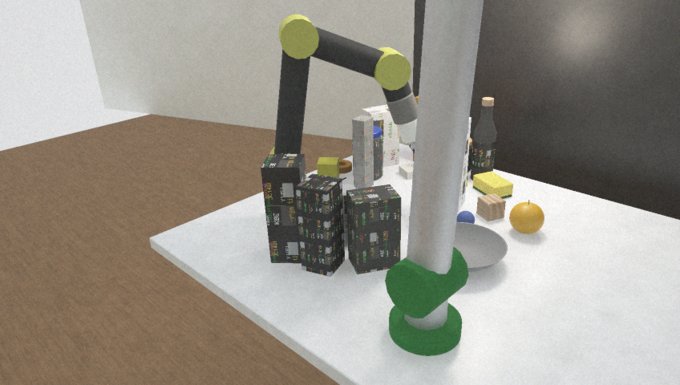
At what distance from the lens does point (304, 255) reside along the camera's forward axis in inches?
41.90

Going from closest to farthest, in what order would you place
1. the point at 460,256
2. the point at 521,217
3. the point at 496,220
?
1. the point at 460,256
2. the point at 521,217
3. the point at 496,220

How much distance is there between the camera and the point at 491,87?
5.272ft

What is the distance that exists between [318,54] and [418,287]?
0.57 metres

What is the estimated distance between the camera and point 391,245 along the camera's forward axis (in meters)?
1.05

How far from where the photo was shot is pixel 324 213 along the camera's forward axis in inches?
39.30

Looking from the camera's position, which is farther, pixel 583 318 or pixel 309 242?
pixel 309 242

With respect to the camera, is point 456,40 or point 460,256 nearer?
point 456,40

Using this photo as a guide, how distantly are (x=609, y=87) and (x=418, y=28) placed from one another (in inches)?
25.03

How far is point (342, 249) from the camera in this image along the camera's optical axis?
1091 millimetres

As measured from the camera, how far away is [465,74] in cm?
66.4

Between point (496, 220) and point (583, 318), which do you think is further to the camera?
point (496, 220)

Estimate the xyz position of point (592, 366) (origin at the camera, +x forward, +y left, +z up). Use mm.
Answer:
(810, -394, -272)

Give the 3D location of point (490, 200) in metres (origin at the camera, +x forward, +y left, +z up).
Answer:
(1.239, -0.359, -0.020)

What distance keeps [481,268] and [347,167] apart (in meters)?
0.63

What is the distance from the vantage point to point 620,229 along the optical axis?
3.897ft

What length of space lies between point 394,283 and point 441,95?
317 mm

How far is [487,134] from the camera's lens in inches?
54.70

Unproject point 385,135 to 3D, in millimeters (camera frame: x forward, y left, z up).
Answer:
(1536, -134, 167)

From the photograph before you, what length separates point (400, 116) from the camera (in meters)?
1.21

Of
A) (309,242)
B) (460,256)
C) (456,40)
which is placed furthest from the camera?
(309,242)

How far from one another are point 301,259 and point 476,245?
0.38 meters

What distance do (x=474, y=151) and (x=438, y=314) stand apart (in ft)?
2.30
